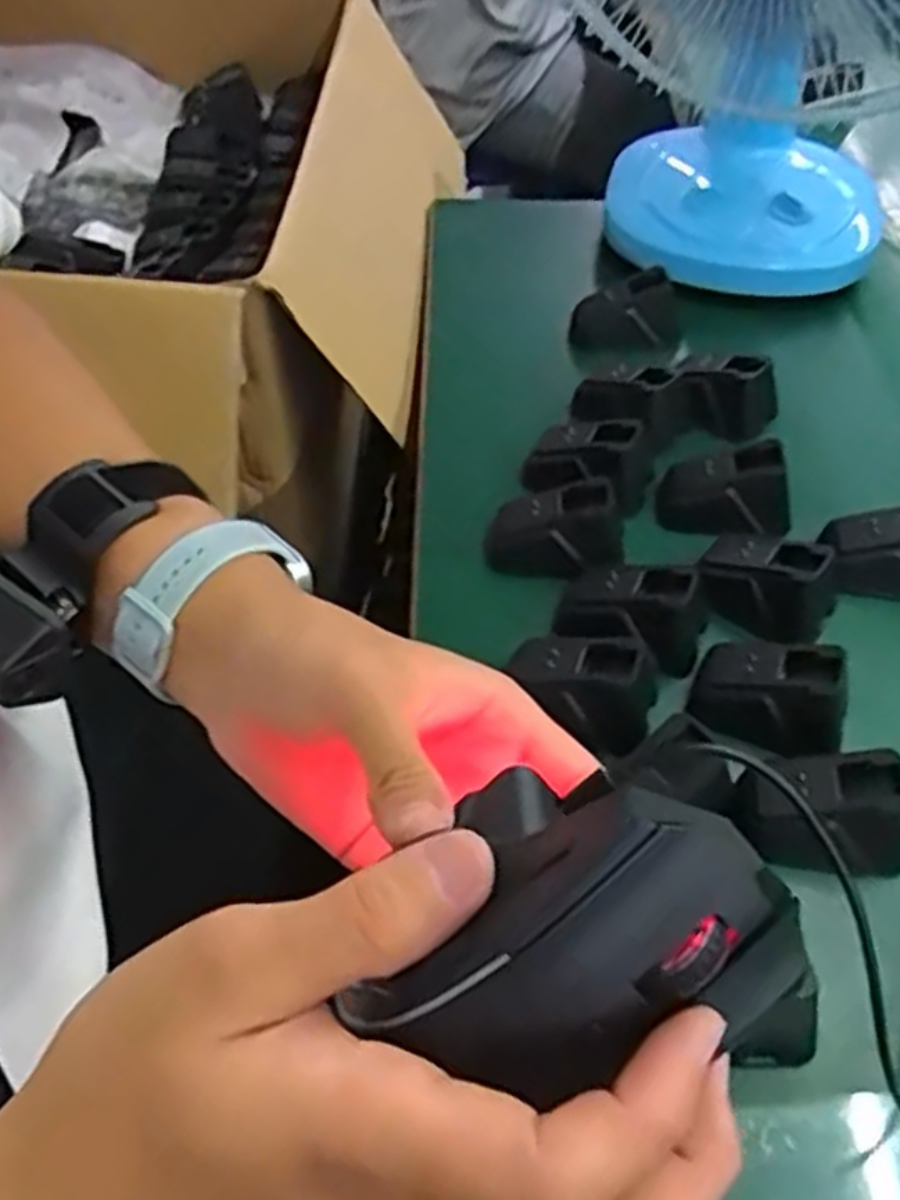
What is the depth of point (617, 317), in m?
0.606
